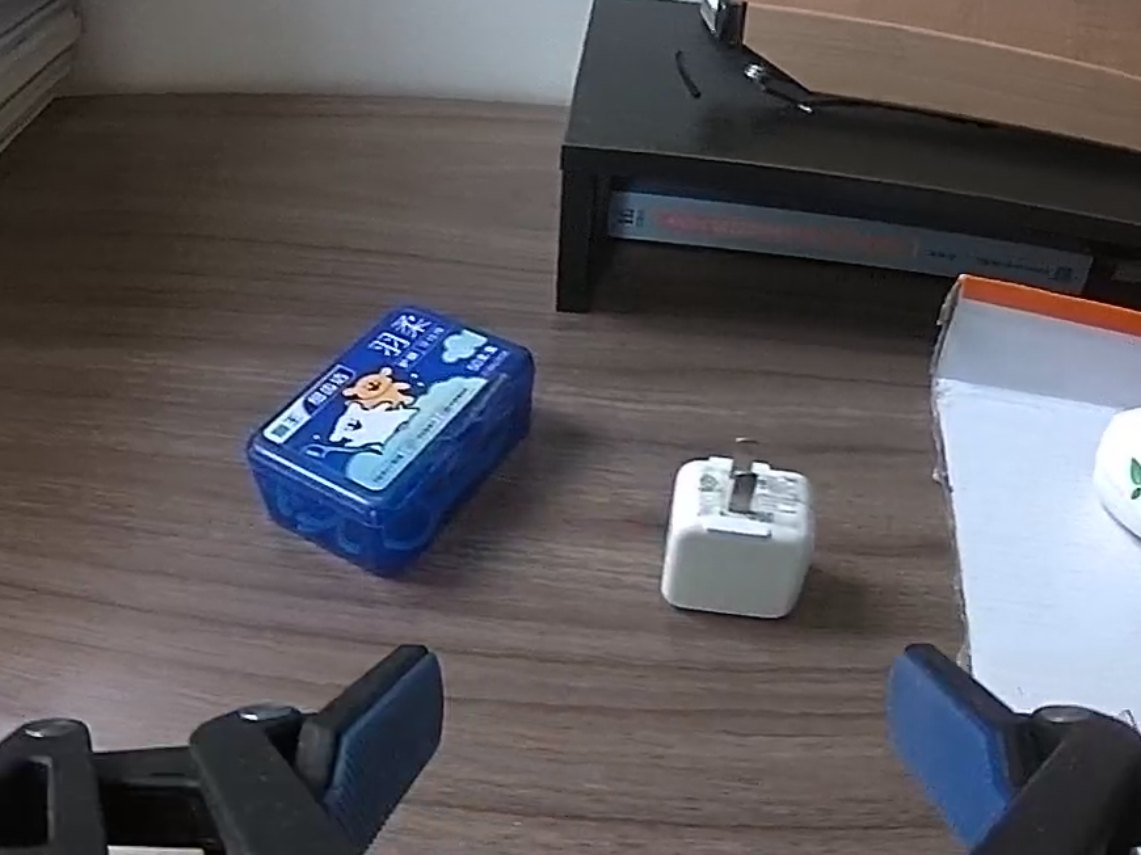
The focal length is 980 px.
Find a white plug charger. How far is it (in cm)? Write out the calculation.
Pixel: (740, 535)
Opposite edges: (666, 528), (814, 545)
Apparent size = sqrt((814 - 666)^2 + (545 - 528)^2) = 149 px
Real size: about 4.2 cm
Distance = focal length * real size / apparent size = 980 * 4.2 / 149 = 27.6 cm
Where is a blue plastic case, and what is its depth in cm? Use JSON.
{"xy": [391, 449], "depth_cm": 28.5}
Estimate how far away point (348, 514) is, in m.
0.274
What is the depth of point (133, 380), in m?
0.340
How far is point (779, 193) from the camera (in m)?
0.363
